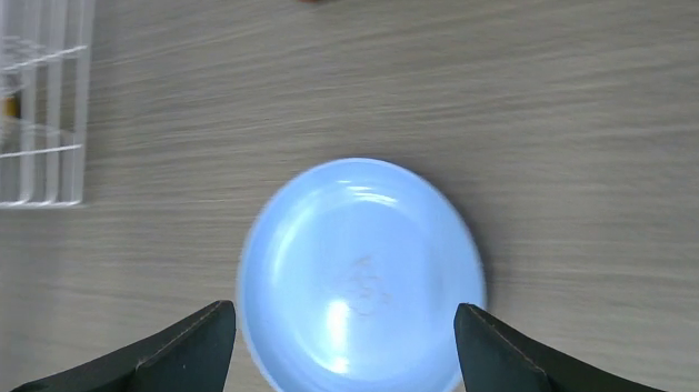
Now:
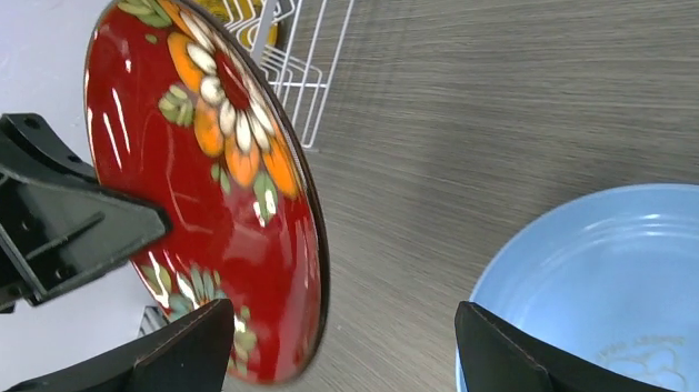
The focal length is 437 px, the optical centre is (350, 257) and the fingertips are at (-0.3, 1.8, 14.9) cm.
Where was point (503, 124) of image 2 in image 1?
[233, 149]
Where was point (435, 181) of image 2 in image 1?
[194, 204]
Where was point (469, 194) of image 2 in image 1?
[222, 206]
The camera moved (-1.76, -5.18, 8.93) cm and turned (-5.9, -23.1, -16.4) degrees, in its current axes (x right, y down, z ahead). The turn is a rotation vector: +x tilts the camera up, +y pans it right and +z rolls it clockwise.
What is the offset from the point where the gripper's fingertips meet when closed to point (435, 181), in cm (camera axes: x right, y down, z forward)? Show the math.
Same point in image 1: (194, 204)
Lens distortion: small
With the camera's turn undone = (194, 204) rotated by (5.9, 23.1, 16.4) degrees = (400, 145)
Shift in y = 145 − 181 = -36 px
Pixels from centre = 145 − 257 = -112 px
Depth = (focal length × move down − pixels from centre × move ahead) ÷ shift = (437 × (-5.18) − (-112) × 8.93) ÷ (-36) = (-2263.66 − (-1000.16)) ÷ (-36) = -1263.5 ÷ (-36) = 35.1 cm
Right of the camera = (x − centre x) × depth ÷ focal length = (435 − 350) × 35.1 ÷ 437 = 6.8 cm
Down from the camera = (y − centre y) × depth ÷ focal length = (181 − 257) × 35.1 ÷ 437 = -6.1 cm
From the fingertips = (right, down, depth) − fingertips = (6.8, -6.1, 35.1) − (-0.3, 1.8, 14.9) = (7.1, -7.9, 20.2) cm
Would closing now pinch that exact spot? no
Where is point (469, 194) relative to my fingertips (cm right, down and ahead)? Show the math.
Same point in image 1: (222, 206)
Lens distortion: small
With the camera's turn undone = (222, 206) rotated by (5.9, 23.1, 16.4) degrees = (425, 153)
Shift in x = 425 − 469 = -44 px
Pixels from centre = 425 − 350 = 75 px
Depth = (focal length × move right − pixels from centre × move ahead) ÷ shift = (437 × (-1.76) − 75 × 8.93) ÷ (-44) = (-769.12 − 669.75) ÷ (-44) = -1438.87 ÷ (-44) = 32.7 cm
Right of the camera = (x − centre x) × depth ÷ focal length = (469 − 350) × 32.7 ÷ 437 = 8.9 cm
Down from the camera = (y − centre y) × depth ÷ focal length = (194 − 257) × 32.7 ÷ 437 = -4.7 cm
From the fingertips = (right, down, depth) − fingertips = (8.9, -4.7, 32.7) − (-0.3, 1.8, 14.9) = (9.2, -6.5, 17.8) cm
Would closing now pinch that exact spot? no
